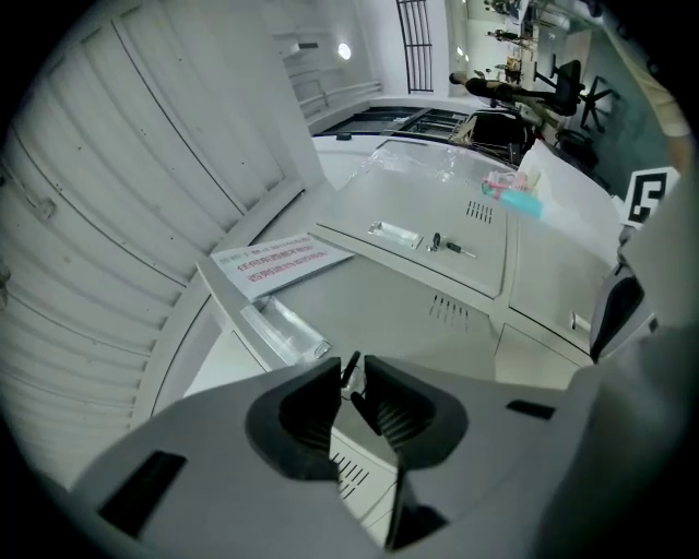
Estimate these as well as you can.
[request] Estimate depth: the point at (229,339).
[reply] 30.4 centimeters
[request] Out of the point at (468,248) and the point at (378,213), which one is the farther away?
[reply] The point at (378,213)
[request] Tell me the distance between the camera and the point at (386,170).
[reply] 45.4 centimeters
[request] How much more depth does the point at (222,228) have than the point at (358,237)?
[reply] 70.9 centimeters
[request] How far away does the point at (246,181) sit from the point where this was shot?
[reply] 104.5 centimeters
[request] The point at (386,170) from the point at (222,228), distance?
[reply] 126.3 centimeters
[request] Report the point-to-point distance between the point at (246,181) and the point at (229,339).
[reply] 128.1 centimeters
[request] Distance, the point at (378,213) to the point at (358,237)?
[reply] 7.9 centimeters
